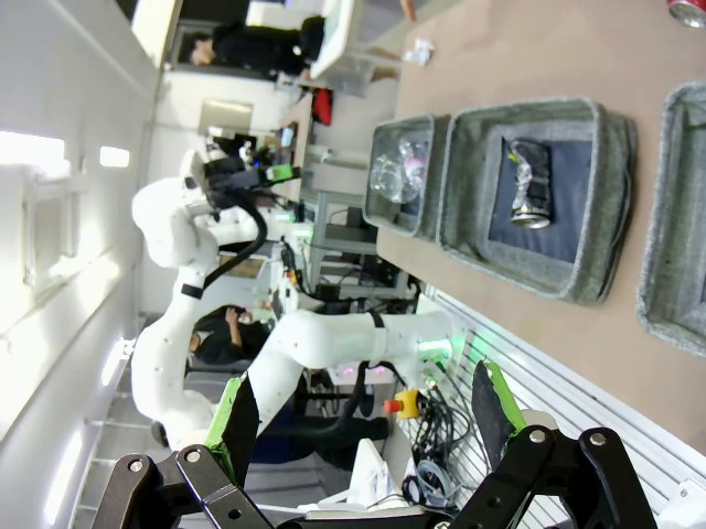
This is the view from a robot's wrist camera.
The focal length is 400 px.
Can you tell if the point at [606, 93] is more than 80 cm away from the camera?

No

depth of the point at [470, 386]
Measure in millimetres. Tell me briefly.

From where the picture was taken, the point at [470, 386] is about 850 mm away.

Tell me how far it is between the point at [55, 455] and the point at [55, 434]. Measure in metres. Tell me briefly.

The straight-line distance between the point at [55, 455] and the point at [55, 434] is 0.166 m.

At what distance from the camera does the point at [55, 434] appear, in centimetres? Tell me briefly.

The z-distance from the camera to the point at [55, 434] is 230.1 cm.

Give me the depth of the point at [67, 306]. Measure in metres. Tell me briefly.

From the viewpoint of this photo, the point at [67, 306] is 2.628 m away.

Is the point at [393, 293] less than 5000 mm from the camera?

Yes

